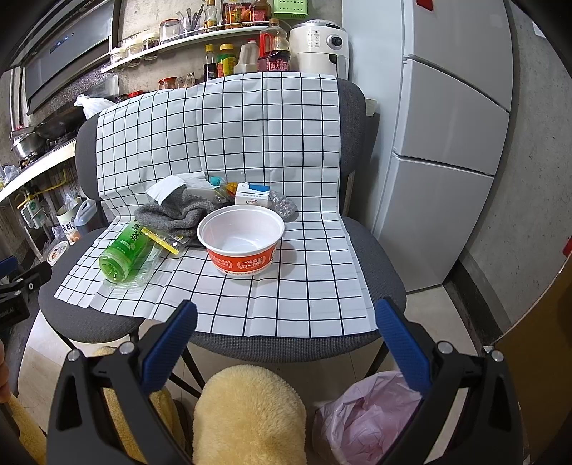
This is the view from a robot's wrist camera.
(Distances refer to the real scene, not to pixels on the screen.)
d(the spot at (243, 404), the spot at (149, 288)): 0.24 m.
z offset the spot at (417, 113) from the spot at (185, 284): 0.05 m.
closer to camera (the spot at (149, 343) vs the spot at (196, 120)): The spot at (149, 343).
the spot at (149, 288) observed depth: 0.32 m.
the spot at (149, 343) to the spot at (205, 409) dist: 0.26 m.
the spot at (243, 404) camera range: 0.23 m.
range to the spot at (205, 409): 0.23 m.
